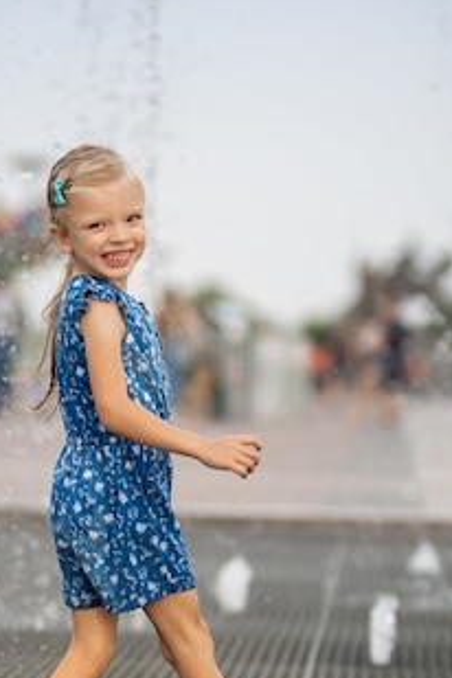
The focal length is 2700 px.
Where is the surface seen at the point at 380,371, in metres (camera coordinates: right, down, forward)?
(1.87, 0.40, 32.74)

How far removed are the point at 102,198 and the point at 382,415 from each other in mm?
30224

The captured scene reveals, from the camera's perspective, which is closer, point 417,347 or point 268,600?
point 268,600

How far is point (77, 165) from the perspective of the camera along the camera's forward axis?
18.7 ft

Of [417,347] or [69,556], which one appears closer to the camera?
[69,556]

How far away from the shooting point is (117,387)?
554 centimetres

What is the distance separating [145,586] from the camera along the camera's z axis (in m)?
5.61

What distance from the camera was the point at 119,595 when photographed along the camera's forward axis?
5619mm

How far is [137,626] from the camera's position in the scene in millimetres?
10082

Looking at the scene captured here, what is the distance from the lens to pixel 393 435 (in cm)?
3067

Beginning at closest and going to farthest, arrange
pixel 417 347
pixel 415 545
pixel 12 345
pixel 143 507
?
pixel 143 507 < pixel 12 345 < pixel 415 545 < pixel 417 347

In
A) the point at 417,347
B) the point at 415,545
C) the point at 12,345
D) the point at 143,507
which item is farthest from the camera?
the point at 417,347

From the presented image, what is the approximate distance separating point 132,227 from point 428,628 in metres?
4.81

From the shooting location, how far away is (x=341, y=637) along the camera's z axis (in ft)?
31.9

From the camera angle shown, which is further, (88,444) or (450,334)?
(450,334)

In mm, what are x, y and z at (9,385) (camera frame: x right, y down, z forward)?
(-876, 187, 10936)

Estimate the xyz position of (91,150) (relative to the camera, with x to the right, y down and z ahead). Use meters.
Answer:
(-0.29, -0.40, 5.77)

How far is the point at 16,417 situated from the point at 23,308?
0.70 meters

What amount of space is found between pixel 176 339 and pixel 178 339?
282 mm

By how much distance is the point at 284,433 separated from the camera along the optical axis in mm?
32563

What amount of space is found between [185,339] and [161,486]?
25670 mm

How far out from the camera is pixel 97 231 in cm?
568

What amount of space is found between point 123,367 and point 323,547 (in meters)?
8.73
